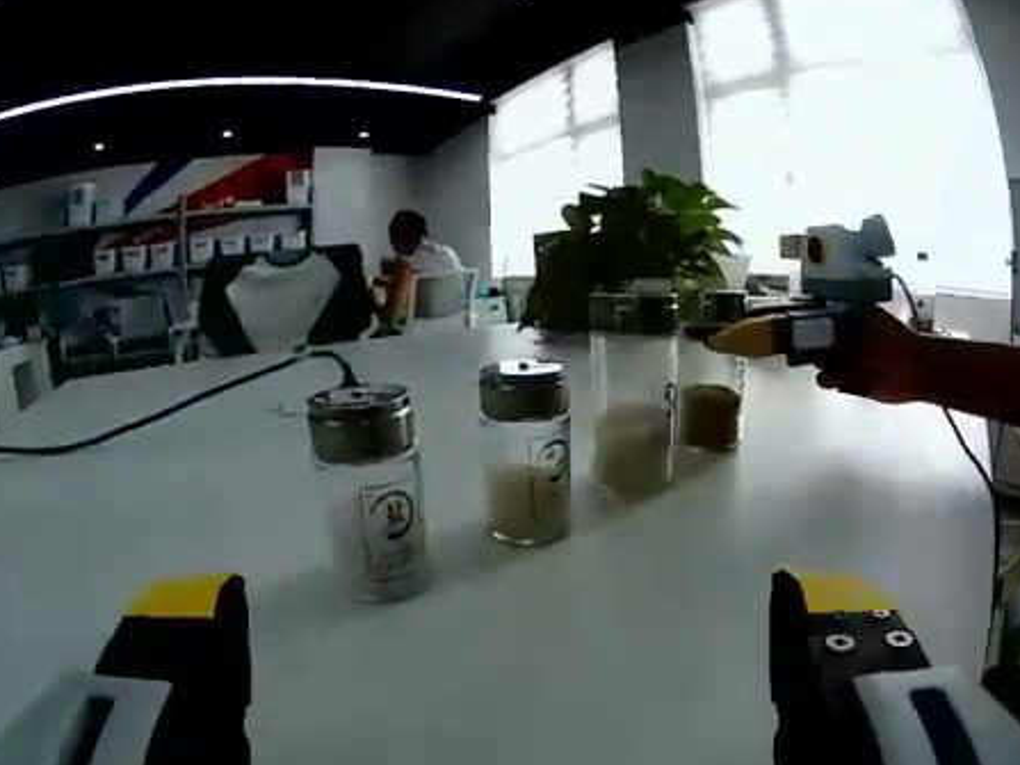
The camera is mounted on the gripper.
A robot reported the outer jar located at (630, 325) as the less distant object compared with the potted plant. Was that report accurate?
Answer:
Yes
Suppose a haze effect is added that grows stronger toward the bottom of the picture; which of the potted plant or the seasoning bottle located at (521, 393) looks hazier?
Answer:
The seasoning bottle
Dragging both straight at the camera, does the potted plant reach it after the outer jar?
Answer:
Yes
